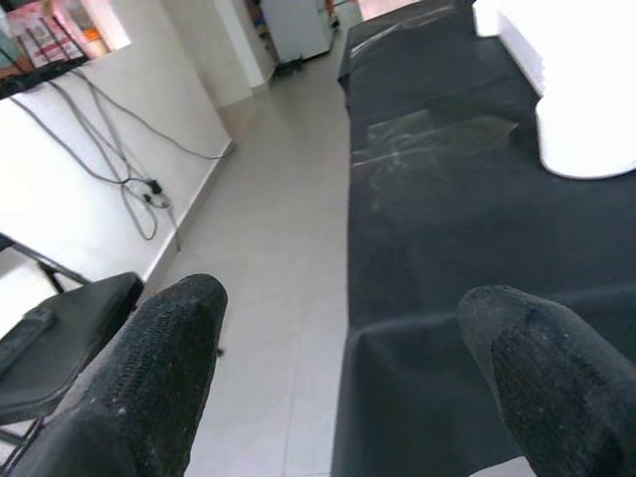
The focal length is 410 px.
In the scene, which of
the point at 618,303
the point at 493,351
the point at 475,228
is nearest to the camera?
the point at 493,351

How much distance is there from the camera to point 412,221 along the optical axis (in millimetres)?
287

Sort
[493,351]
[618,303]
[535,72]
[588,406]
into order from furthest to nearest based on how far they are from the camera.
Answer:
[535,72]
[618,303]
[493,351]
[588,406]

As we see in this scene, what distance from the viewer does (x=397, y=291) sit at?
242mm

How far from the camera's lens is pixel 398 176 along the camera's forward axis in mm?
341

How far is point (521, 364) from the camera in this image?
0.242ft

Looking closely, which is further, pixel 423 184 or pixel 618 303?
pixel 423 184

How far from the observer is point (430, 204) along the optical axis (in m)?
0.296

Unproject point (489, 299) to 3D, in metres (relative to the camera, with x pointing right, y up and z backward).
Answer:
(0.038, -0.014, -0.091)

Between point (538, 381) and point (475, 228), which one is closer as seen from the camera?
point (538, 381)

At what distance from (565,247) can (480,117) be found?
7.43 inches

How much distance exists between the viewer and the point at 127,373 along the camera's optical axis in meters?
0.063

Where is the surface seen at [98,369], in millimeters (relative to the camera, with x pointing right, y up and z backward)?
(-35, -21, -64)

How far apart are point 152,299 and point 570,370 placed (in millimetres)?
77

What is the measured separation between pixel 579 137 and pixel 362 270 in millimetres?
154

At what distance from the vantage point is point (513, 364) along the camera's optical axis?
0.249 feet

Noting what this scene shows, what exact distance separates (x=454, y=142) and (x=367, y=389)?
233 millimetres

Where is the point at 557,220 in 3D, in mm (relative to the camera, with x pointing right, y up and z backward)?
(141, 10, -239)

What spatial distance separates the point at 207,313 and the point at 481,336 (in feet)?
0.194

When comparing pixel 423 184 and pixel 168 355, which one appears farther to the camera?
pixel 423 184

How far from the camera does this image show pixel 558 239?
0.748 ft

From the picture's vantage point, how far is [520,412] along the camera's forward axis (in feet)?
0.249
